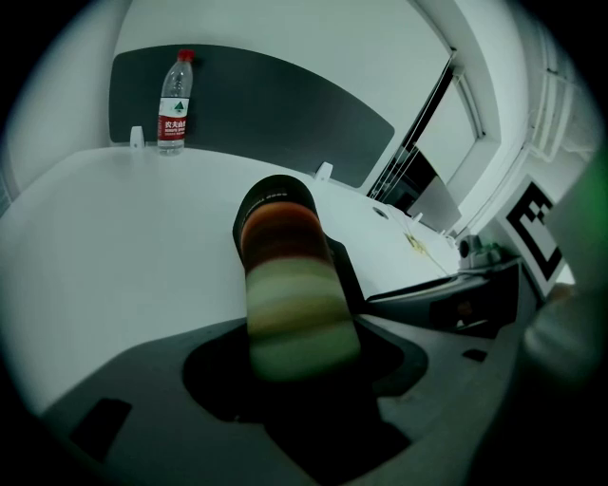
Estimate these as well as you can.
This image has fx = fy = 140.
1. So how far away from us is the spot at (203,178) in this picture?
204 millimetres.
2. What distance is the spot at (256,262) from the camera at?
95 millimetres.
3. Estimate how far from the lens the spot at (431,230) is.
794 millimetres.
4. Between the spot at (408,198) and the spot at (405,169), which is at greater depth?
The spot at (408,198).
